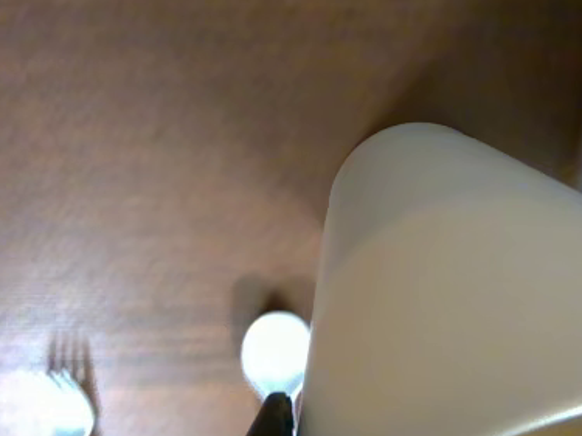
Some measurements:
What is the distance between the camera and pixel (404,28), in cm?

18.5 cm

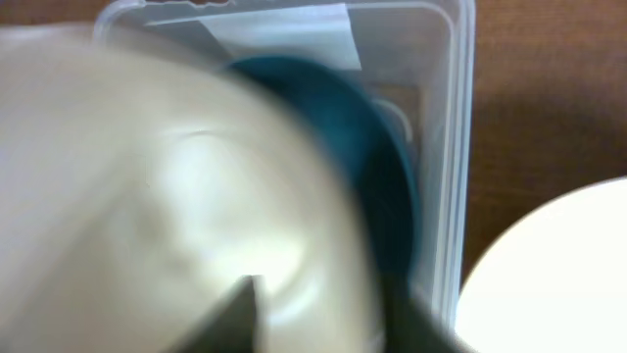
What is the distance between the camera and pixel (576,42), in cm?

18.8 cm

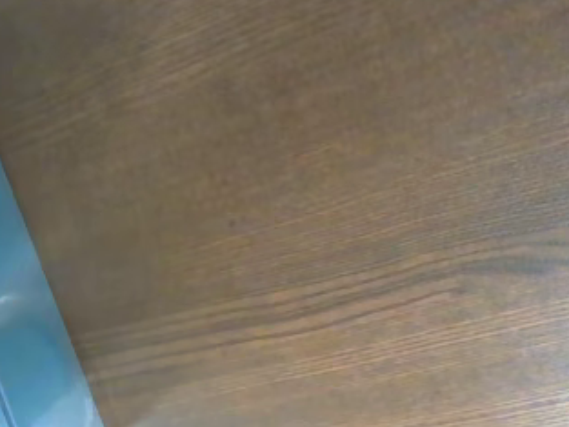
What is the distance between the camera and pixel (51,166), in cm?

40.4 cm

